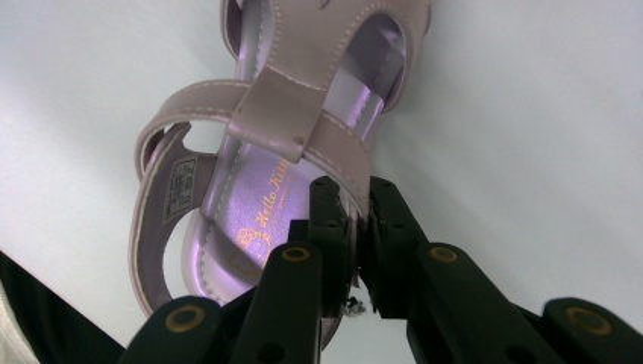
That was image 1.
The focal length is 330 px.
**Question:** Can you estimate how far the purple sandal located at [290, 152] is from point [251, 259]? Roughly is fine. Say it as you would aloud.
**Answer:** sixty-three millimetres

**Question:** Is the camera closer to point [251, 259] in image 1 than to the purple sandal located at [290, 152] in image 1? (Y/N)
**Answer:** N

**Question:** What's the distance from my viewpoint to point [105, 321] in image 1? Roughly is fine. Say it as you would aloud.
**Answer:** one hundred fifty-six millimetres

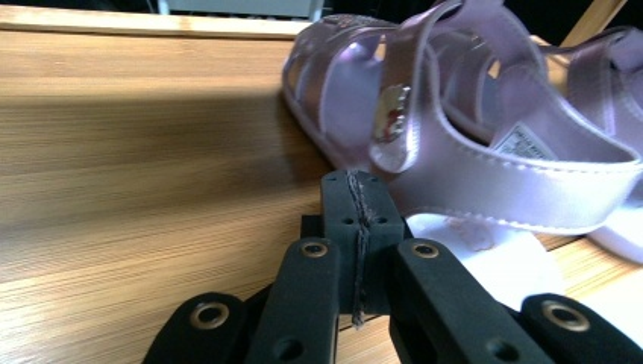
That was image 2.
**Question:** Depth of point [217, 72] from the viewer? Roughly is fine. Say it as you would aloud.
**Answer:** one hundred eighty-two millimetres

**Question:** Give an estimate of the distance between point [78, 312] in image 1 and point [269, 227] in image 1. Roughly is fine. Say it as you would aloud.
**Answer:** one hundred twenty-five millimetres

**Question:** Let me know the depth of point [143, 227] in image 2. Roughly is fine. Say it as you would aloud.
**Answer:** one hundred ten millimetres

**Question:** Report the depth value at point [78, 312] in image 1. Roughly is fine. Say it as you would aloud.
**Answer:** one hundred sixty-four millimetres

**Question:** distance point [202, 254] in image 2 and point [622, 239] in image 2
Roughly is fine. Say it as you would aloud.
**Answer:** one hundred seventy-seven millimetres

